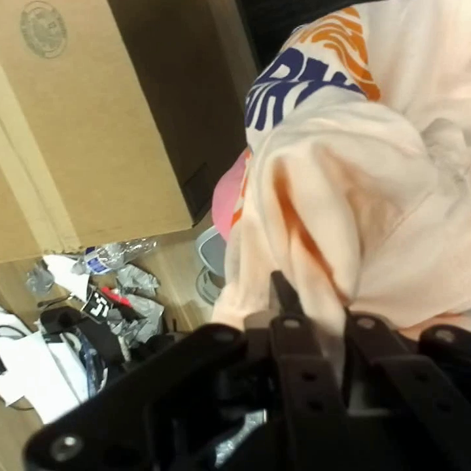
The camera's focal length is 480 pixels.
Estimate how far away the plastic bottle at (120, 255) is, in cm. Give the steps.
Physical span ≈ 13.2 cm
Edge pixels: (84, 263), (153, 249)
Apparent span = √((153 - 84)² + (263 - 249)²) = 70 px
Depth = focal length · physical span / apparent span = 480 · 13.2 / 70 = 90.5 cm
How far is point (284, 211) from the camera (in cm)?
15.0
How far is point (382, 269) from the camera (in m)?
0.153
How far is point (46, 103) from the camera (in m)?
0.502
